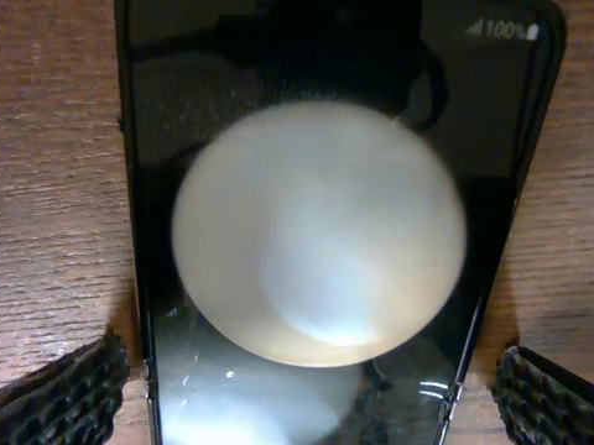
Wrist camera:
To reach the phone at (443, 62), the hand has to go right.
Only counting the approach direction, the phone is forward of the fingertip plane by 0.7 cm.
